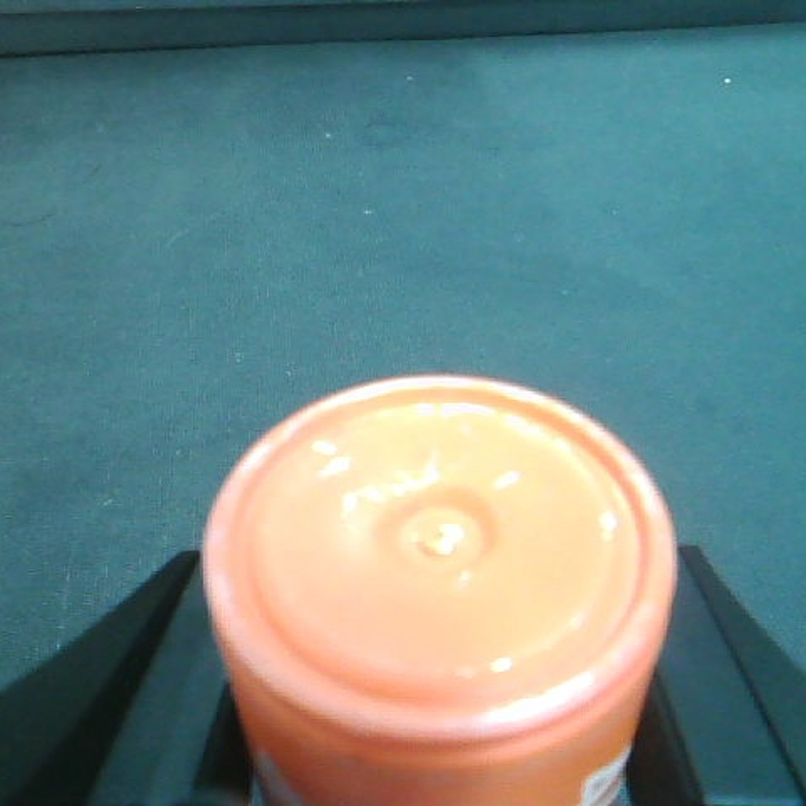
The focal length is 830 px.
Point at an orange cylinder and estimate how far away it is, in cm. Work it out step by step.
Pixel: (439, 554)
Opposite edges: (207, 591), (672, 591)
Size in pixels = 672 - 207 = 465 px
Real size ≈ 4.4 cm
Depth = focal length × real size / size in pixels = 830 × 4.4 / 465 = 7.9 cm
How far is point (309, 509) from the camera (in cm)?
8.6
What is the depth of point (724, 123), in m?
0.776
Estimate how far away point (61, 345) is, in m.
0.550
